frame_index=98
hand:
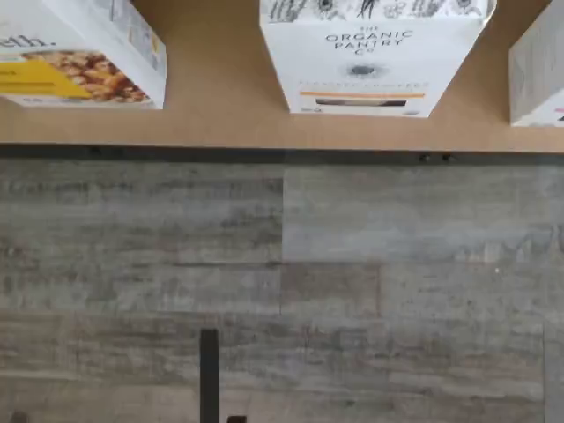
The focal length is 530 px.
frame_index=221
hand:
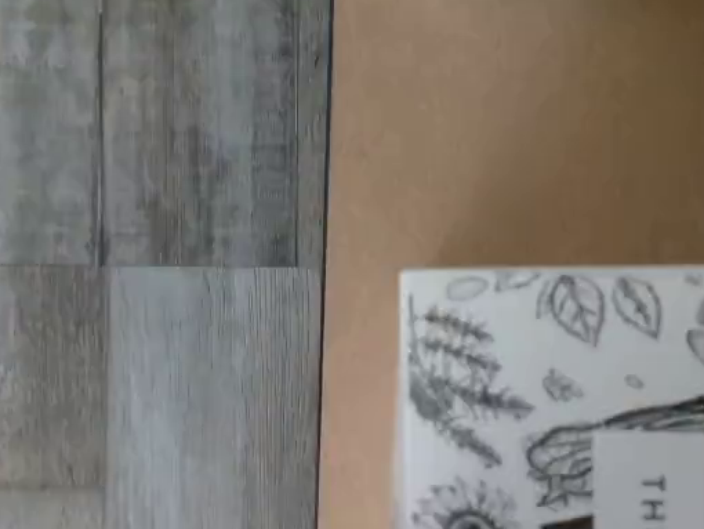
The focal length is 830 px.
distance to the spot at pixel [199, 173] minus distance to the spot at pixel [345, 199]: 0.076 m.
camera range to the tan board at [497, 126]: 0.293 m.
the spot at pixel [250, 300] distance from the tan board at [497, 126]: 0.137 m.
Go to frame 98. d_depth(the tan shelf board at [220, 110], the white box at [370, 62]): 0.137 m.
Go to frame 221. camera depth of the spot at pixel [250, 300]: 0.367 m.
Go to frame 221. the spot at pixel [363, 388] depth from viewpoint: 0.290 m.
